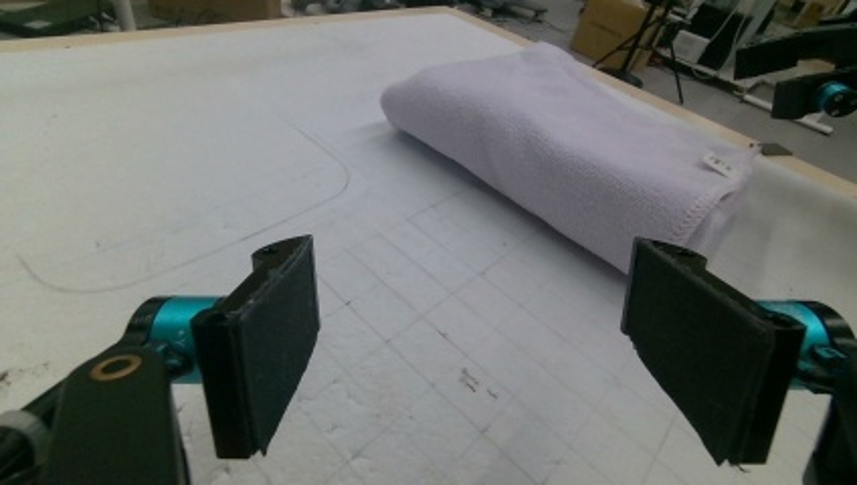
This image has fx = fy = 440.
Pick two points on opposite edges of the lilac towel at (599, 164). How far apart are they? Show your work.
Physical size ≈ 18.0 cm
Edge pixels: (420, 71), (720, 227)
Size in the image = √((720 - 420)² + (227 - 71)²) = 338 px
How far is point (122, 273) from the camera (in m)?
0.168
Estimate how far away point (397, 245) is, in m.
0.211
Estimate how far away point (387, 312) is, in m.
0.179
